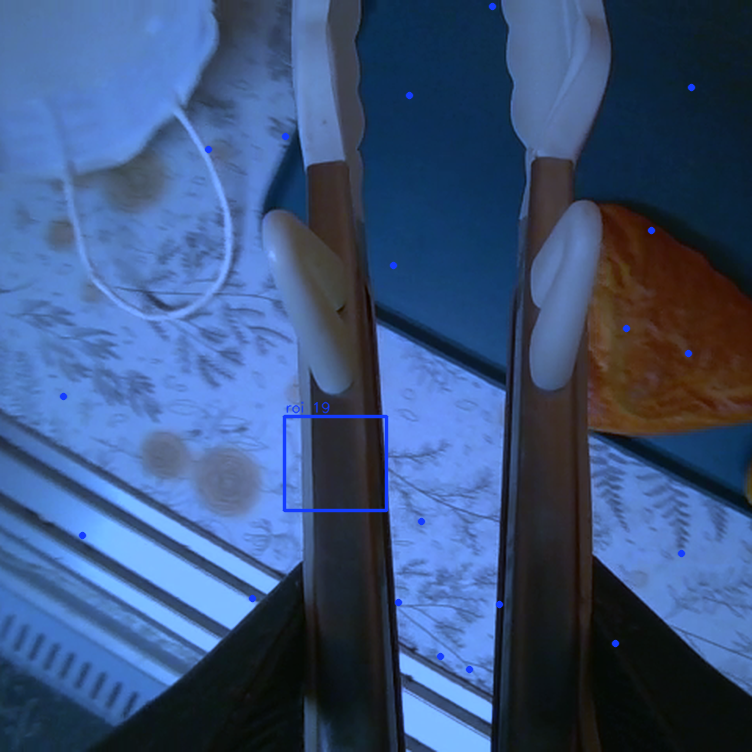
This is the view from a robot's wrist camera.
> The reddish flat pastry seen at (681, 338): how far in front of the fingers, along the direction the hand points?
17.0 cm
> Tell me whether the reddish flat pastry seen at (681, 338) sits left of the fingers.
no
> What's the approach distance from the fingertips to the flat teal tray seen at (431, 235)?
24.9 cm
